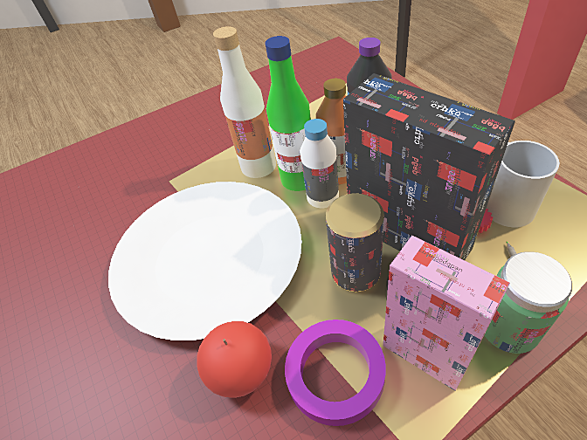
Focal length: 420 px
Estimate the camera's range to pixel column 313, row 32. About 257.0 centimetres
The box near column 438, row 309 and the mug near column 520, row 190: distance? About 25.9 centimetres
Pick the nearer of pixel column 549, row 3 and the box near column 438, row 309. The box near column 438, row 309
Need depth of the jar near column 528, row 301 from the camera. About 39.0 centimetres
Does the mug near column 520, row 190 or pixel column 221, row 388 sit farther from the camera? The mug near column 520, row 190
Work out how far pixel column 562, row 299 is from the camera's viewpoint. About 38.5 centimetres
